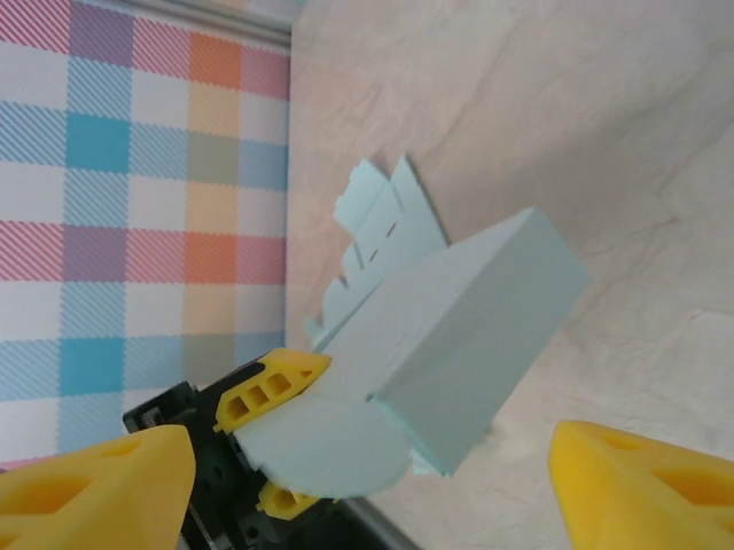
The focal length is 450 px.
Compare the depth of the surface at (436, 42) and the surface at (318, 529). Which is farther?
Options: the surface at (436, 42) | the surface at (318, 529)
the surface at (318, 529)
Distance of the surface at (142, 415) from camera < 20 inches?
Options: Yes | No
Yes
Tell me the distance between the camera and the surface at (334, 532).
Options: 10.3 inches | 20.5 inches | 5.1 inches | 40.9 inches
20.5 inches
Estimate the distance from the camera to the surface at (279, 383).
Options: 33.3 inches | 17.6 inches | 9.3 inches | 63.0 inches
9.3 inches
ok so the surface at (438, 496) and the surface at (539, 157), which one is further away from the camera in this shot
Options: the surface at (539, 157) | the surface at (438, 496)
the surface at (438, 496)
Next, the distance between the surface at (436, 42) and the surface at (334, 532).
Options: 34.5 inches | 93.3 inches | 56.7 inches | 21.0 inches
21.0 inches
